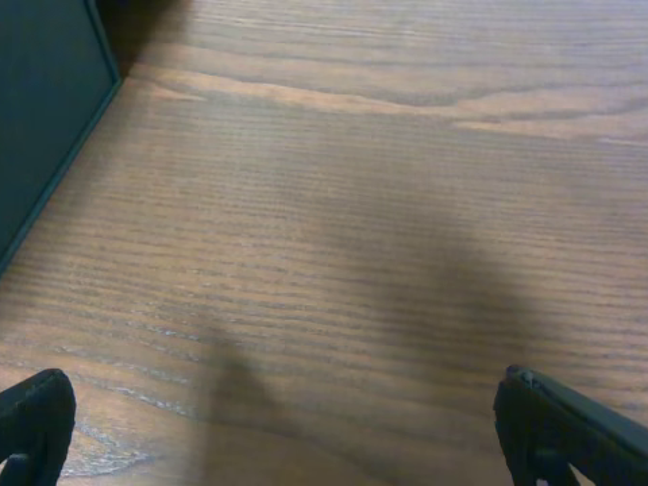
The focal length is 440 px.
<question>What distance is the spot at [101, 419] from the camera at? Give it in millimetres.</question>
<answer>around 146 millimetres</answer>
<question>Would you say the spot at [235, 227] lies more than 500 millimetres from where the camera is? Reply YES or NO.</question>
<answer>NO</answer>
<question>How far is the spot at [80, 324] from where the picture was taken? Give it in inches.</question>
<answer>around 6 inches</answer>
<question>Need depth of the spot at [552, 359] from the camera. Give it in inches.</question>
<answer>around 7 inches</answer>
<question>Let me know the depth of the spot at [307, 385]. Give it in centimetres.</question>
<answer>around 16 centimetres</answer>
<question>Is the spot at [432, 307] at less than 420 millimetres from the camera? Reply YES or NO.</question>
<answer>YES</answer>
